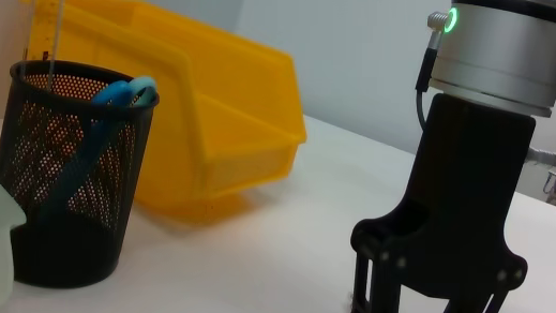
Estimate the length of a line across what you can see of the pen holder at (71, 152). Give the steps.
Actual size: about 13.0 cm
Opposite edges: (50, 286), (87, 65)
Size in the image = sqrt((87 - 50)^2 + (286 - 65)^2) = 224 px
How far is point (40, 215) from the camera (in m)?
0.341
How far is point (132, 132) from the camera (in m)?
0.345
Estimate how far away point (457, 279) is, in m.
0.317
